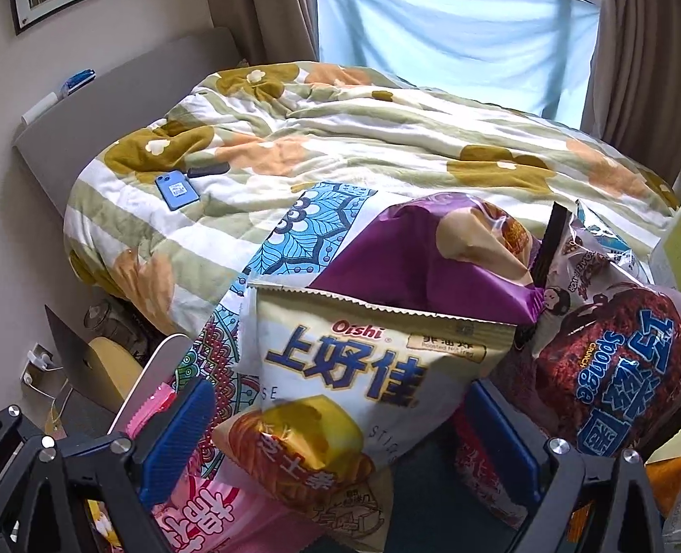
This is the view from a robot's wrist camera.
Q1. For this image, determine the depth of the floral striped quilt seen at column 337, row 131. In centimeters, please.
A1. 76 cm

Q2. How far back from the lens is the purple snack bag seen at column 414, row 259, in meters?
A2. 0.14 m

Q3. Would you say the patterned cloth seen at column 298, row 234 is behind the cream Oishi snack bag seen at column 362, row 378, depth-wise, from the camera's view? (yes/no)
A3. yes

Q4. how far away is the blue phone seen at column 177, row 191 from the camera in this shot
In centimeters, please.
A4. 63 cm

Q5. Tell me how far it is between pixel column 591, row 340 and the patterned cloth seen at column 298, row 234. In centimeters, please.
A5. 23 cm

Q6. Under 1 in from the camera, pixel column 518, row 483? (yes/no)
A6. no

